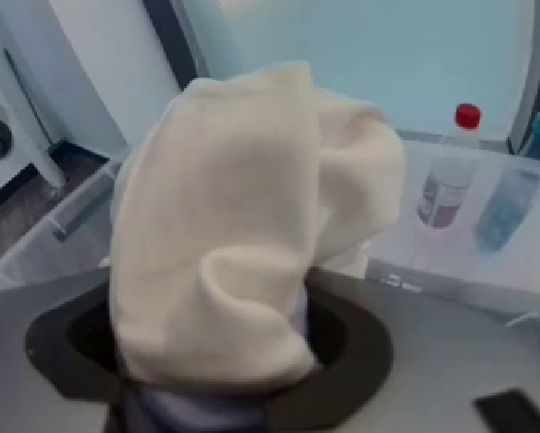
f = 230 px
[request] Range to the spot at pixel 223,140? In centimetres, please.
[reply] 7.8 cm.
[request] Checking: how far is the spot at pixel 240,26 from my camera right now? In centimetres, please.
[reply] 44.9 cm.
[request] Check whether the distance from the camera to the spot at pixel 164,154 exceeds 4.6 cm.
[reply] Yes.
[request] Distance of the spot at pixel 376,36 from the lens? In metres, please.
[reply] 0.373 m.
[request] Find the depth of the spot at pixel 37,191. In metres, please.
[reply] 0.802 m.
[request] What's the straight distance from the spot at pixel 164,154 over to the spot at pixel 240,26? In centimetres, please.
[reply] 57.5 cm.
